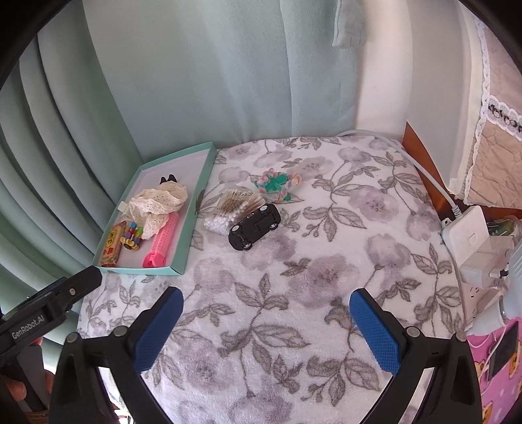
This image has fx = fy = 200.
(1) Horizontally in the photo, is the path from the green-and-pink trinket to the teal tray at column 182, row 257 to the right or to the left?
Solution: Left
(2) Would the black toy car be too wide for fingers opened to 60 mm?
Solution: No
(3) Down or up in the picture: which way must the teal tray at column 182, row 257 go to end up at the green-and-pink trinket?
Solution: Up
